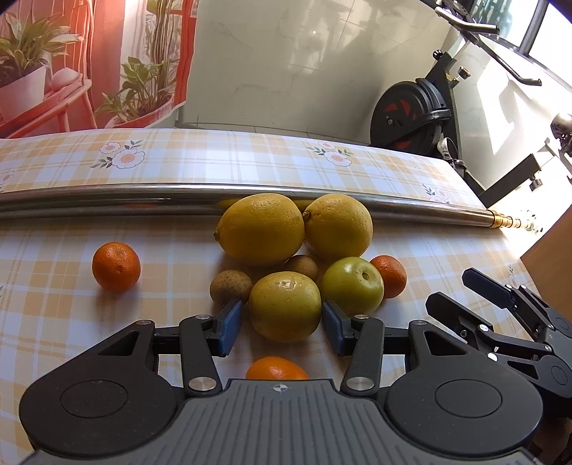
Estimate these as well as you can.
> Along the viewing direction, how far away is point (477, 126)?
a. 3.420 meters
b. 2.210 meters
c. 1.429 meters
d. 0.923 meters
d
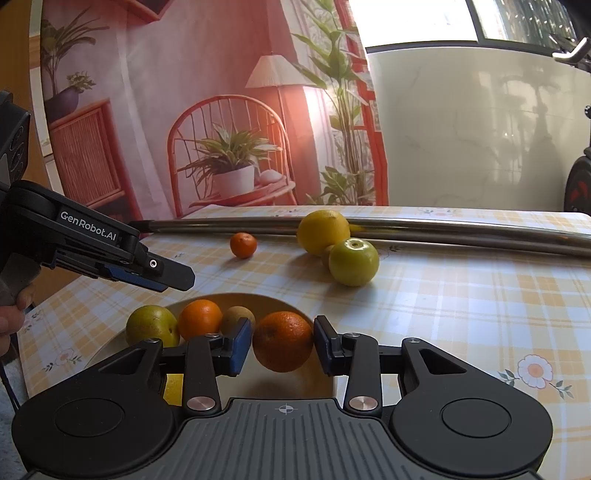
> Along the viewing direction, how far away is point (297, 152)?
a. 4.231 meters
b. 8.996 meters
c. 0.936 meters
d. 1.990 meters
c
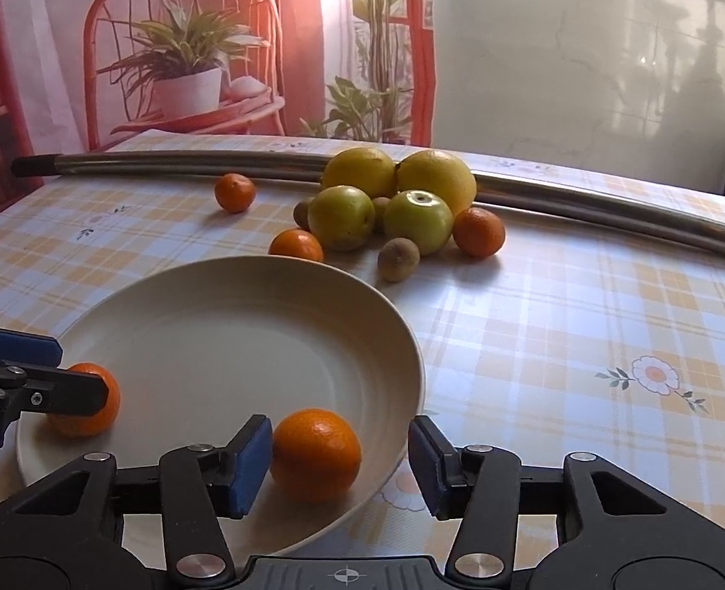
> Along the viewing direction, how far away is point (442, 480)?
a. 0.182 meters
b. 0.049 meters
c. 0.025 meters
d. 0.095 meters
d
